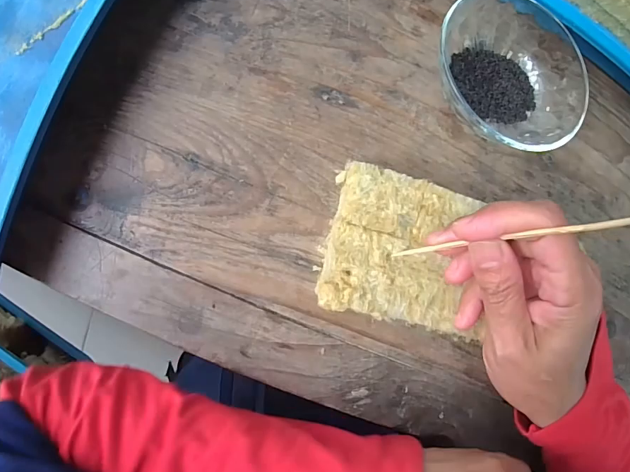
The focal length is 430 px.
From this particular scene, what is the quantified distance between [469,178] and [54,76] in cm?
22.5

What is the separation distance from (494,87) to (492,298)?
0.440 feet

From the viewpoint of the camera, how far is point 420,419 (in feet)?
0.77

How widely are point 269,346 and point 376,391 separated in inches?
2.64

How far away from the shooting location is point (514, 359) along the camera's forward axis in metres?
0.17

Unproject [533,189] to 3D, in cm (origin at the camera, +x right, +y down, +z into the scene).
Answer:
(13.5, -3.2, 24.4)

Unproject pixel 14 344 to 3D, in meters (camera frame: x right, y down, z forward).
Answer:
(-0.351, 0.116, 0.405)

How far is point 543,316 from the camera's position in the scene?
0.540 ft

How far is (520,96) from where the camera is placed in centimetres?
22.9

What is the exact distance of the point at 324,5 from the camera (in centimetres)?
23.0

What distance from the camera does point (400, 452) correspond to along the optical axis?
18.4 cm

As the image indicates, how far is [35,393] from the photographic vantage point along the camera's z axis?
18.0 cm

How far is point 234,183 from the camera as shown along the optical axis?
224 mm

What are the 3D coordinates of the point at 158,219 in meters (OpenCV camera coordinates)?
(-0.083, -0.010, 0.219)

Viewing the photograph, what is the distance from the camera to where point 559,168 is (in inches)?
9.64
